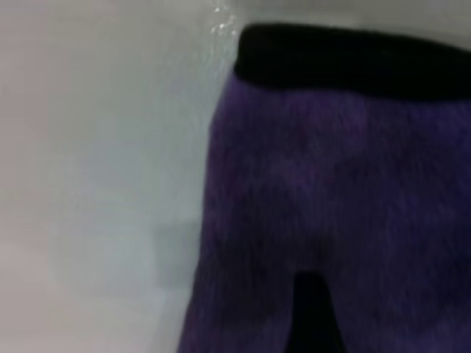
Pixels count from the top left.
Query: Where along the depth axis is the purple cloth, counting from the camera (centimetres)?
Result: ~12.9 cm
